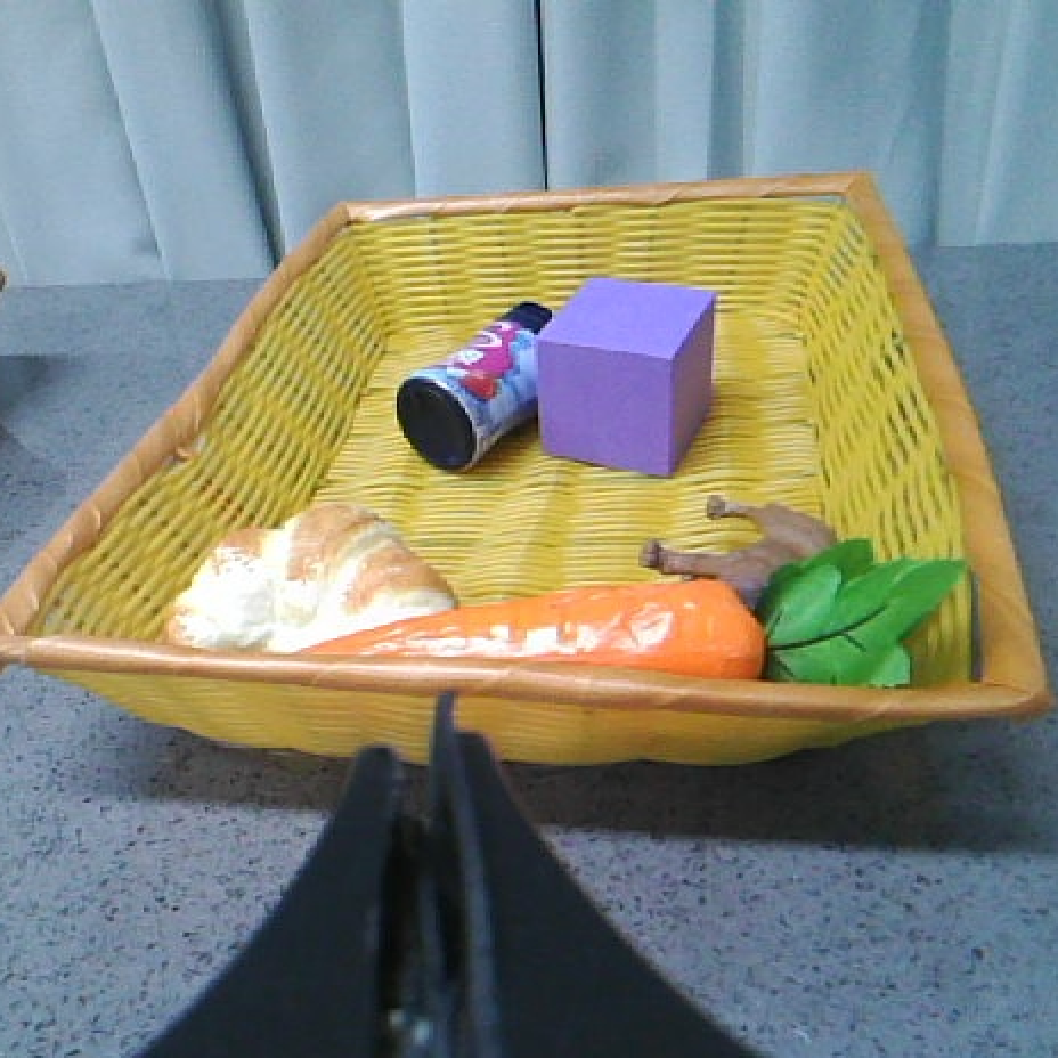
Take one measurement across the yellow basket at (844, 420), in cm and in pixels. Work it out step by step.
True span ≈ 29.5 cm
Edges: (77, 512), (985, 456)
Span in the image = √((985 - 77)² + (512 - 456)²) = 910 px
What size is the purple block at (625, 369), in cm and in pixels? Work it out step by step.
True span ≈ 7.9 cm
Edges: (615, 465), (634, 284)
Span in the image = √((634 - 615)² + (465 - 284)²) = 182 px
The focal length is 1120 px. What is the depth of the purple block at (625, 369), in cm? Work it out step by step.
Depth = focal length · true span / span in the image = 1120 · 7.9 / 182 = 48.6 cm
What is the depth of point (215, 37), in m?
0.719
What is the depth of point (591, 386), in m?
0.468
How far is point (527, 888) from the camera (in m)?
0.083
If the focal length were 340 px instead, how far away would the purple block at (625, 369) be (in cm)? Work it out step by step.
Depth = focal length · true span / span in the image = 340 · 7.9 / 182 = 14.8 cm
